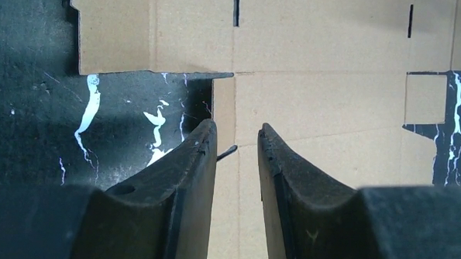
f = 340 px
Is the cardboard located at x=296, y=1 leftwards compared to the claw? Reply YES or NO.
NO

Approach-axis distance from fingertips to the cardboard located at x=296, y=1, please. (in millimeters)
about 118 millimeters

